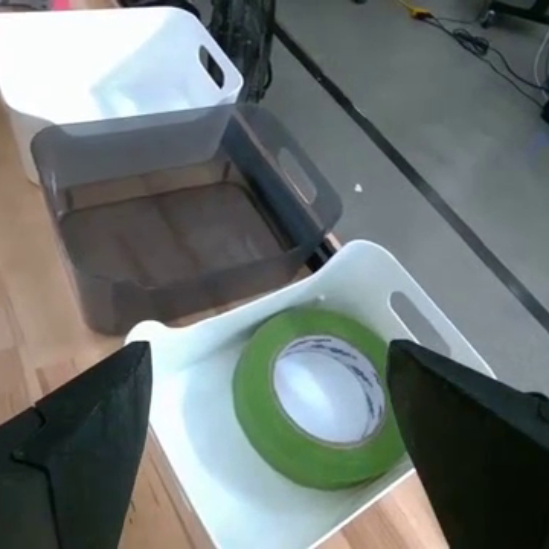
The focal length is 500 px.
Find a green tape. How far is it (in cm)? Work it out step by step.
Pixel: (328, 459)
Edges: (300, 310), (329, 489)
Span in pixels = √((329 - 300)² + (489 - 310)²) = 181 px
Physical span ≈ 11.8 cm
Depth = focal length · physical span / span in pixels = 500 · 11.8 / 181 = 32.6 cm
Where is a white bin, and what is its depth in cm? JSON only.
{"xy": [90, 66], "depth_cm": 48.1}
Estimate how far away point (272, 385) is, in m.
0.320
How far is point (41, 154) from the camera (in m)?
0.342
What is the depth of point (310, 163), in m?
0.387
